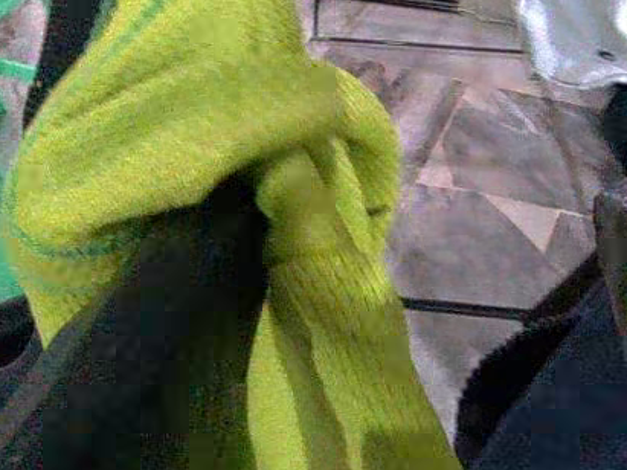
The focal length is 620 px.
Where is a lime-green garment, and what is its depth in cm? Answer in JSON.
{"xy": [196, 89], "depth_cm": 7.6}
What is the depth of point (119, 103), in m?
0.075
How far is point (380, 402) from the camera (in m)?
0.085
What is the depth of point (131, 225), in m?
0.076
